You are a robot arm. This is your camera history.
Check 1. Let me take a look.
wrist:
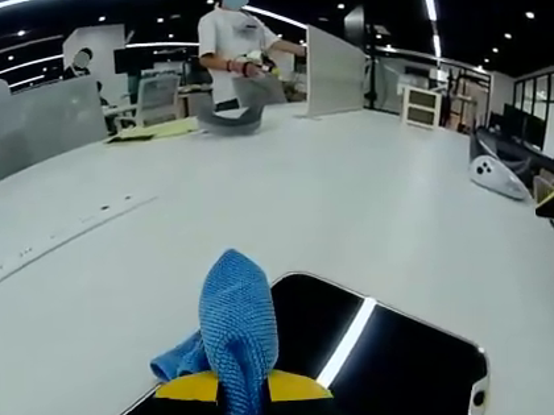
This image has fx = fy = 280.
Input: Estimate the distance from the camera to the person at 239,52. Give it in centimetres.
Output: 141.8
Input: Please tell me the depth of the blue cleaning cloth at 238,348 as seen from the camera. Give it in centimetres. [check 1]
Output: 9.4
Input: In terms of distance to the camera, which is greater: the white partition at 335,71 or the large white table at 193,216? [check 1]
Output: white partition
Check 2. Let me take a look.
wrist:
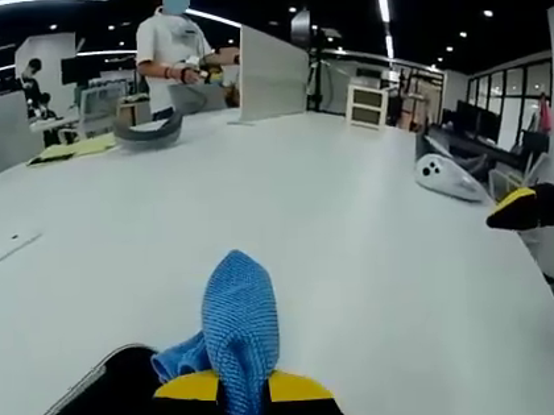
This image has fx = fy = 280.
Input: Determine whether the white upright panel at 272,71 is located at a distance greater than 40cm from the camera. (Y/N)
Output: Y
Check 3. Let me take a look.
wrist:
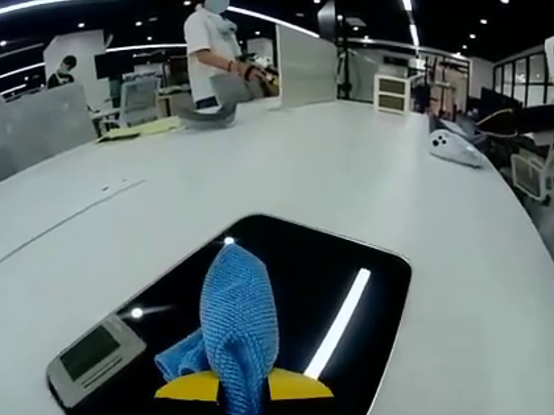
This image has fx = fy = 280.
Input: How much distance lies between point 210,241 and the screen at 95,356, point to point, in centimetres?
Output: 13.1
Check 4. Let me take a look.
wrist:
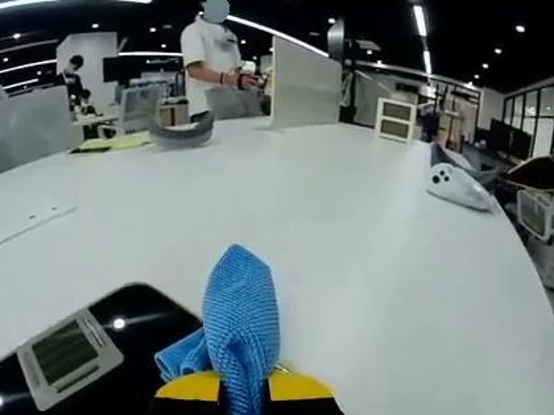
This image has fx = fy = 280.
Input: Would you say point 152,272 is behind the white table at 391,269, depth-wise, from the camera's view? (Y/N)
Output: N
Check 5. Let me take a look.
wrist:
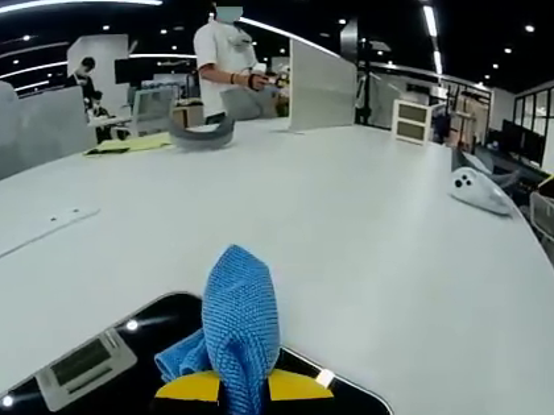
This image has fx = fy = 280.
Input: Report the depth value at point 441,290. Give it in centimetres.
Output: 20.2
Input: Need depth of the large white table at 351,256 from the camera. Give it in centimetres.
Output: 24.3
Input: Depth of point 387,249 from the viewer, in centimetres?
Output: 25.9
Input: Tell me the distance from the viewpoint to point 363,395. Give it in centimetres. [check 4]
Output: 11.8
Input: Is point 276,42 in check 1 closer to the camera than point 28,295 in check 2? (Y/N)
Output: N
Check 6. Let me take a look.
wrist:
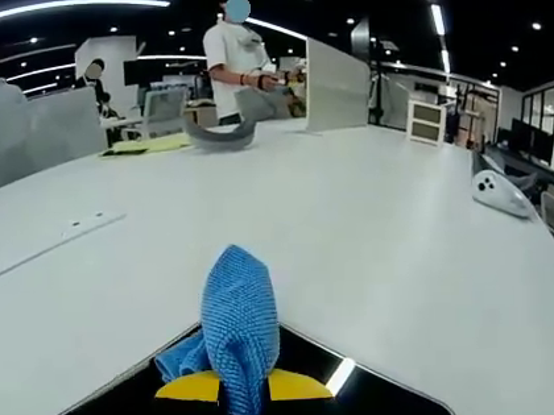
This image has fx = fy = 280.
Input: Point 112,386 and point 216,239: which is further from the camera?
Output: point 216,239
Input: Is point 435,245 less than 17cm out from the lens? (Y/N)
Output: N
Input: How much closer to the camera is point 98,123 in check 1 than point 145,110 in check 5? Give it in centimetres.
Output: 140.8
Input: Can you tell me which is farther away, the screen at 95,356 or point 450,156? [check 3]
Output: point 450,156
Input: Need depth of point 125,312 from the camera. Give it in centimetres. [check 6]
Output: 15.9
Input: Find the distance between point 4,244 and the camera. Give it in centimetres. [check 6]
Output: 22.8
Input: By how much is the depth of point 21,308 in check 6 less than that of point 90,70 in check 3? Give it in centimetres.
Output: 438.6
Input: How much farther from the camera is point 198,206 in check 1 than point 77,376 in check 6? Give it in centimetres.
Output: 19.8
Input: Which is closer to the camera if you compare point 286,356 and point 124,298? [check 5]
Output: point 286,356
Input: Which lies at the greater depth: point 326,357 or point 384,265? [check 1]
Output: point 384,265
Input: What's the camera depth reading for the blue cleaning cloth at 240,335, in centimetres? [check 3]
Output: 9.8
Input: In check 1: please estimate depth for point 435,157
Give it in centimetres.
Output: 61.4
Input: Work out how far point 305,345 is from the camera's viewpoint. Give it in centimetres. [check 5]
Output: 14.8
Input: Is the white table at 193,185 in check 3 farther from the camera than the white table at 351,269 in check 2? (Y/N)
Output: Y
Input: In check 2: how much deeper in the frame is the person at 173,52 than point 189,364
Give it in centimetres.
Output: 118.6
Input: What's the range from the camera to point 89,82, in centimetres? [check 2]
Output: 302.2
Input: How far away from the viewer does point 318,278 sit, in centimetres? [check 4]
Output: 21.1
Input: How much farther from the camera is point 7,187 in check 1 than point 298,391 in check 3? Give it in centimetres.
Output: 34.7
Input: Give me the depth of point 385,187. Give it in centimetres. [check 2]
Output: 42.5
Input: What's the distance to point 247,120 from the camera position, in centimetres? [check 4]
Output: 129.9
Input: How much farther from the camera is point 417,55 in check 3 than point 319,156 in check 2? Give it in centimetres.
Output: 473.8
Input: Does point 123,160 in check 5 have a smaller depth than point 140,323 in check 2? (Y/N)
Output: N
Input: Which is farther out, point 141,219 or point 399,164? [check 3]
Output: point 399,164
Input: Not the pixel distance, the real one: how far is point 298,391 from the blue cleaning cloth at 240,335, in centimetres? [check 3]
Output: 3.3
